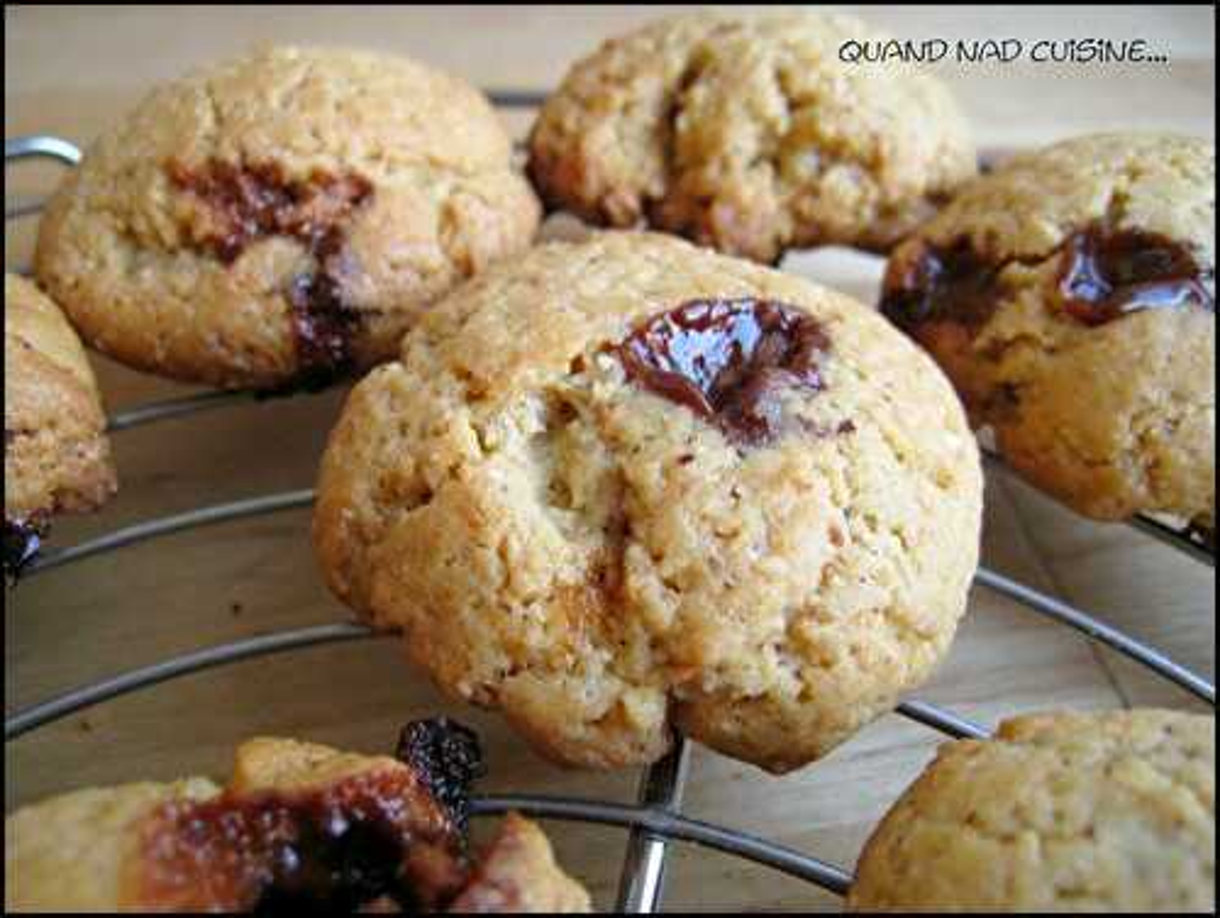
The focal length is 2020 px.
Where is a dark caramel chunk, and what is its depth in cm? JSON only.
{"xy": [298, 220], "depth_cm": 22.8}
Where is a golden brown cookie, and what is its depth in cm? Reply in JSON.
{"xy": [657, 501], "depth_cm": 19.6}
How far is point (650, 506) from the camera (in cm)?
19.7
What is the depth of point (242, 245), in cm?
22.7
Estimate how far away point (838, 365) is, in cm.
20.9
